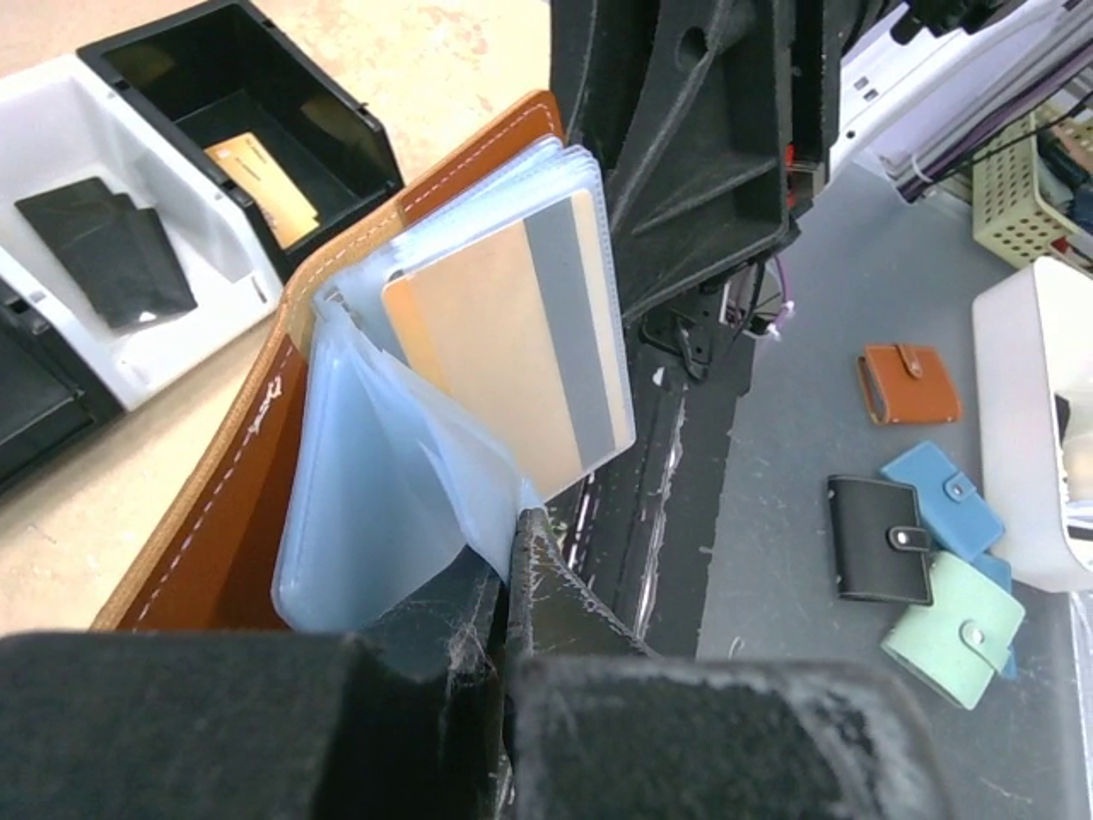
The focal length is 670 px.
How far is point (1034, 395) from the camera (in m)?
0.63
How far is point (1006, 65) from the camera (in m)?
0.66
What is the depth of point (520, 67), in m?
0.64
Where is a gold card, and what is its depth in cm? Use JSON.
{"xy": [265, 180], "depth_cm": 49.4}
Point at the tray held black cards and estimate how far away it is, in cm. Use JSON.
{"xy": [105, 258], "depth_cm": 43.3}
